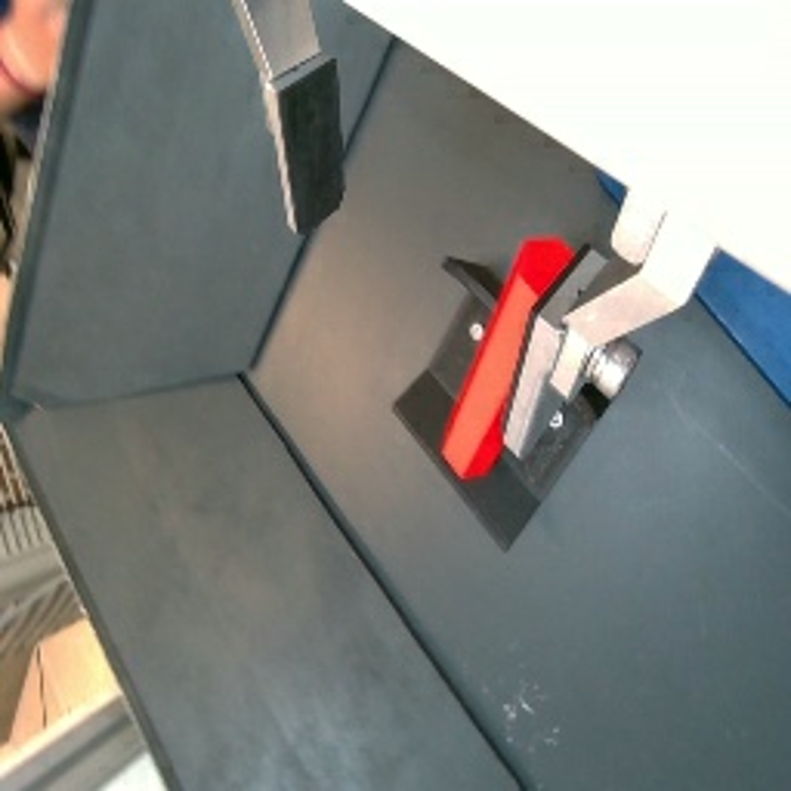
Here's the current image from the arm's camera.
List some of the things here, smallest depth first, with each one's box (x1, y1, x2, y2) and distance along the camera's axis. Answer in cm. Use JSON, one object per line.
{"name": "red plastic block", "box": [442, 238, 575, 479], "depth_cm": 32.4}
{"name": "black plastic holder", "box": [396, 260, 609, 550], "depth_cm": 35.9}

